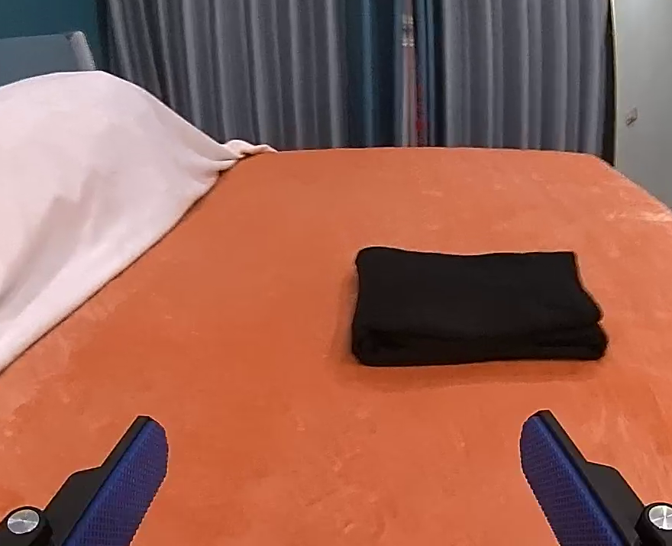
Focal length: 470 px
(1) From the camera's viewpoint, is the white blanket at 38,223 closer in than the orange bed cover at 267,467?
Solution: no
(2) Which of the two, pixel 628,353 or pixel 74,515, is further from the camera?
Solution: Farther: pixel 628,353
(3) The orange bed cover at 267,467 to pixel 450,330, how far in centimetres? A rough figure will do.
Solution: Roughly 25 cm.
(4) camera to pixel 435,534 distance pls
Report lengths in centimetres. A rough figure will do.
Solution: 31 cm from the camera.
